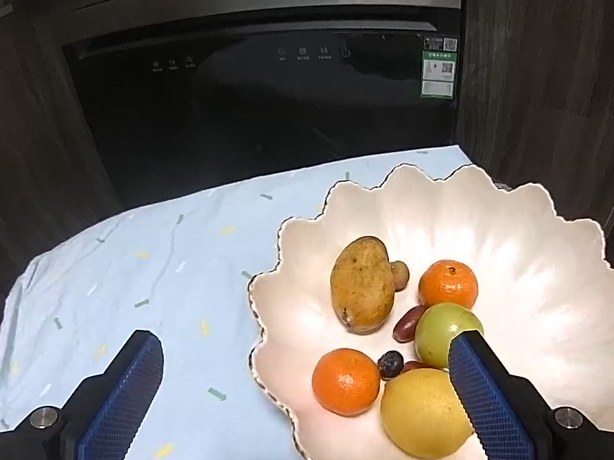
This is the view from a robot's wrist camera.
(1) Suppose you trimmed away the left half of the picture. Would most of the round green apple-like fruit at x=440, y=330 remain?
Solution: yes
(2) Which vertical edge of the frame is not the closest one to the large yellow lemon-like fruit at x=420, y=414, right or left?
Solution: left
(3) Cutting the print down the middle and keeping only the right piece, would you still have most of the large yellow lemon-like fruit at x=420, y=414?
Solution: yes
